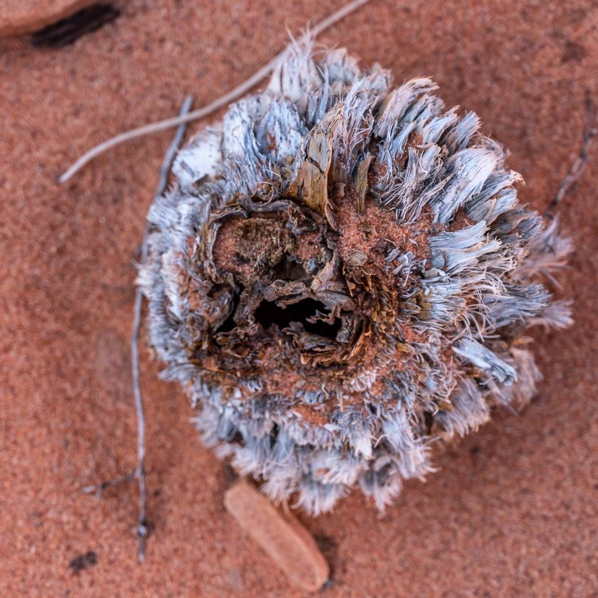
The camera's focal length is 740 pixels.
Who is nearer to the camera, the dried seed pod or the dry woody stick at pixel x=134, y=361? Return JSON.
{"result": "dried seed pod"}
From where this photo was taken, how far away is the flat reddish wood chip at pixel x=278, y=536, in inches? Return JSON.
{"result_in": 5.7}
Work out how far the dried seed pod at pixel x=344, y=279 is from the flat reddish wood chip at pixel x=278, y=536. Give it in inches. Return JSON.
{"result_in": 2.5}
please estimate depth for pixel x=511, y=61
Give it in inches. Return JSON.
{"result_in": 5.7}
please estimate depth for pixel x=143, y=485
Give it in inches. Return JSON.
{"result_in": 5.8}
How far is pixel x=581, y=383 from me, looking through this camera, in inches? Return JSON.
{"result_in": 5.7}
